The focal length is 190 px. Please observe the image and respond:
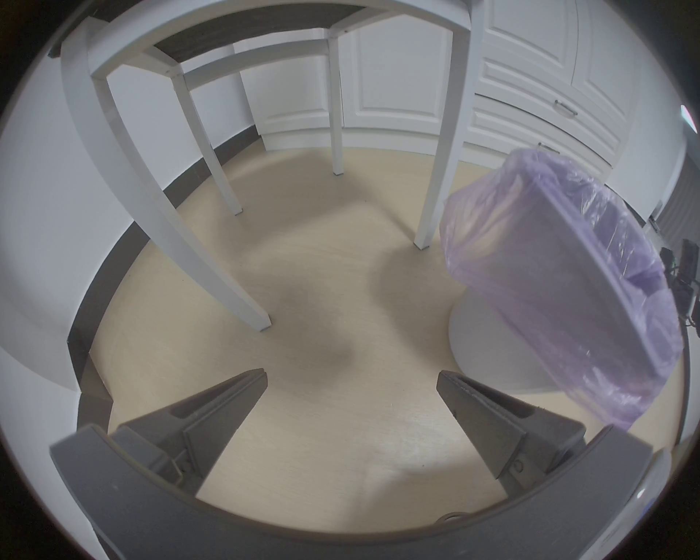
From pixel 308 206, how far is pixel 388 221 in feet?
0.67

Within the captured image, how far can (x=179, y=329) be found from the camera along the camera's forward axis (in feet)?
0.96

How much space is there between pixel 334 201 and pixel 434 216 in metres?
0.27

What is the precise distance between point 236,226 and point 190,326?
10.92 inches

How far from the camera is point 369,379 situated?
244 millimetres

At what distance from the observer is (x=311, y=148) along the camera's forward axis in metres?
0.70

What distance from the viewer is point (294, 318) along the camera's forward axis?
0.30 meters

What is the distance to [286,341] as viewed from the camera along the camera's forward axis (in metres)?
0.28

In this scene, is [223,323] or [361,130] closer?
[223,323]

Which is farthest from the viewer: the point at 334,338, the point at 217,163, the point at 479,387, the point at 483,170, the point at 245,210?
the point at 483,170

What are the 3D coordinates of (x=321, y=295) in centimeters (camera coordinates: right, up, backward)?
(-4.8, -2.6, -31.9)

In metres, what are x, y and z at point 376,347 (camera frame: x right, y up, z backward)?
(0.039, -0.098, -0.268)

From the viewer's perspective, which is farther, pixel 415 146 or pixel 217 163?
pixel 415 146

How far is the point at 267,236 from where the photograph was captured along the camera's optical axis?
1.342 feet

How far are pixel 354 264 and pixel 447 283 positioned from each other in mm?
174

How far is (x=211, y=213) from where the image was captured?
0.50 m

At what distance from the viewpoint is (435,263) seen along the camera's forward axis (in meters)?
0.34

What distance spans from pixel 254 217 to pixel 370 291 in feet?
1.21

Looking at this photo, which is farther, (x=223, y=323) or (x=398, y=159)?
(x=398, y=159)

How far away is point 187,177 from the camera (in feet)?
1.85

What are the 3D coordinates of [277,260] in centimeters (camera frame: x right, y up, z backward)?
(-14.7, 4.1, -36.7)

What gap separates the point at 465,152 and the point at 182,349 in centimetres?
103.1

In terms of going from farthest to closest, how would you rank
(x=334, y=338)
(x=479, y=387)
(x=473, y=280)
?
(x=334, y=338)
(x=473, y=280)
(x=479, y=387)
